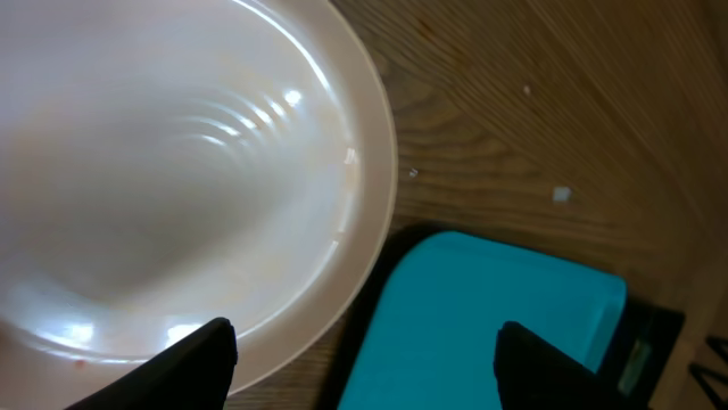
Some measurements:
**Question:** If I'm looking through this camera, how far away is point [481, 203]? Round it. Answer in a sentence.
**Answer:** The range from the camera to point [481, 203] is 28 centimeters.

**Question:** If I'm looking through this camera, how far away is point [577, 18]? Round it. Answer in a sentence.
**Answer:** The range from the camera to point [577, 18] is 29 centimeters.

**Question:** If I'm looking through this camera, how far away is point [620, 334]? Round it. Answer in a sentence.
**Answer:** The range from the camera to point [620, 334] is 47 centimeters.

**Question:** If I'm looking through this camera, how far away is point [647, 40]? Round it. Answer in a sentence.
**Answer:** The range from the camera to point [647, 40] is 36 centimeters.

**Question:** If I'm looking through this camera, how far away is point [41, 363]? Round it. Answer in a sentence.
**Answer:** The range from the camera to point [41, 363] is 15 centimeters.

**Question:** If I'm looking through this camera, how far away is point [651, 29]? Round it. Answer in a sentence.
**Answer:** The range from the camera to point [651, 29] is 35 centimeters.

